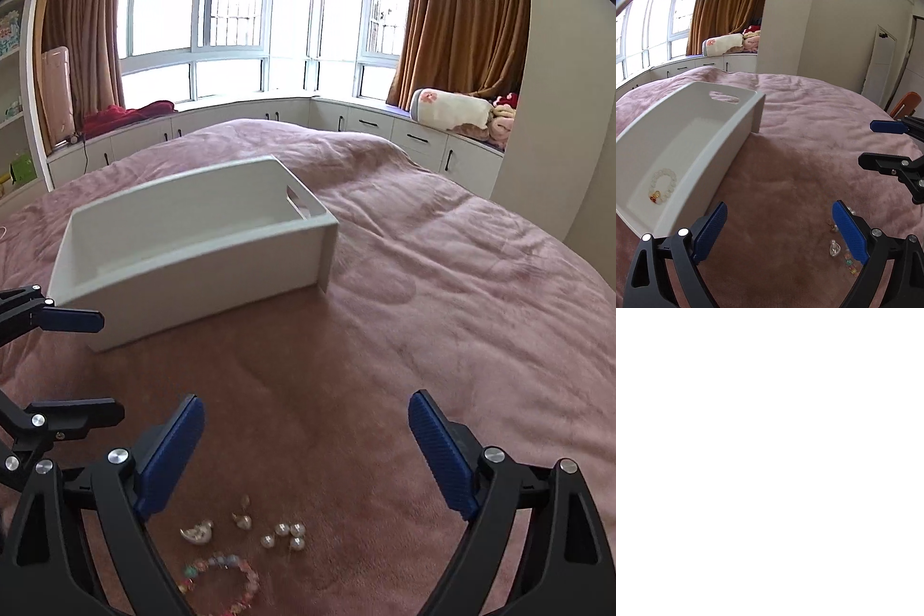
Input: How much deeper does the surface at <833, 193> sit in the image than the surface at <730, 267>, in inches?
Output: Approx. 4.3 inches.
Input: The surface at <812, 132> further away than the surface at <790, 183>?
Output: Yep.
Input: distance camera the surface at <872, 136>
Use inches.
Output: Approx. 15.9 inches.
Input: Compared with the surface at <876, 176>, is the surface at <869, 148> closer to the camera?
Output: Nope.
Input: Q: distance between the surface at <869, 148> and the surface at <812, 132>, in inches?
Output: Approx. 7.2 inches.
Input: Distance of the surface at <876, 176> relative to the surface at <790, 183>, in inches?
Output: Approx. 8.9 inches.
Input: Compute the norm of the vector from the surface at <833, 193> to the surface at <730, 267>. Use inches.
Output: Approx. 8.5 inches.
